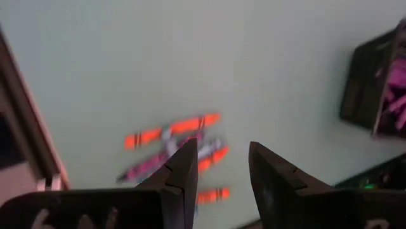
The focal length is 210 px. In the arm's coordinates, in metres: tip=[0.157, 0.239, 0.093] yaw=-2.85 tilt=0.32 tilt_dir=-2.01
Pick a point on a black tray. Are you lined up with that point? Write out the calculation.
Black tray: pixel (371, 83)
Going straight down, the gripper lands at: (194, 124)
Gap right in the picture ≈ 0.176 m
Gap up in the picture ≈ 0.040 m
Picture right, in the arm's axes = (cos(yaw), sin(yaw)) = (cos(-2.85), sin(-2.85)) = (-0.958, -0.287)
Picture up, in the arm's axes = (-sin(yaw), cos(yaw)) = (0.287, -0.958)
Move = gap right × picture right + gap up × picture up = 0.176 × (-0.958, -0.287) + 0.040 × (0.287, -0.958) = (-0.157, -0.089) m
Target = tip + move = (0.157, 0.239) + (-0.157, -0.089) = (0.000, 0.150) m
Distance to move = √((-0.157)² + (-0.089)²) = 0.180 m
Lined up (within 0.02 m)? 0.180 ≥ 0.02, so no
